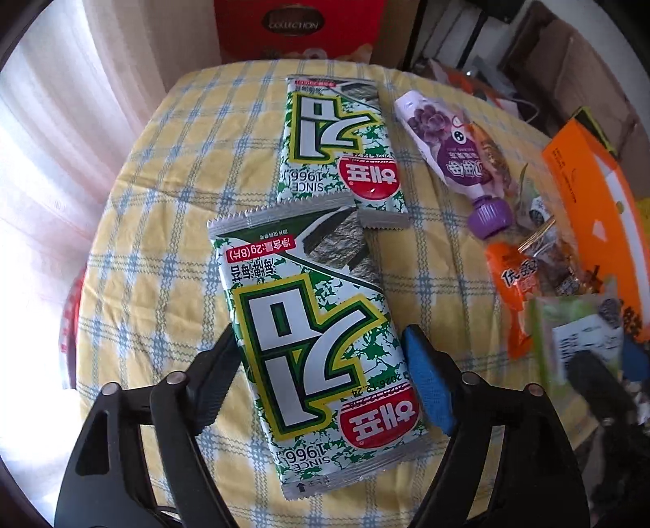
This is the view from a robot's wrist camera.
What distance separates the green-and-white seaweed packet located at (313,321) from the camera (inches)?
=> 4.2 inches.
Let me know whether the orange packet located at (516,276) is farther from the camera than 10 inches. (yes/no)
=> No.
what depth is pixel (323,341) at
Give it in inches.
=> 4.1 inches.
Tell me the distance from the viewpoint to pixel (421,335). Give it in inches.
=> 4.0 inches.
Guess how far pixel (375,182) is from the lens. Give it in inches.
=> 5.4 inches.
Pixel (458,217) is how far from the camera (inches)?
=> 5.9 inches.
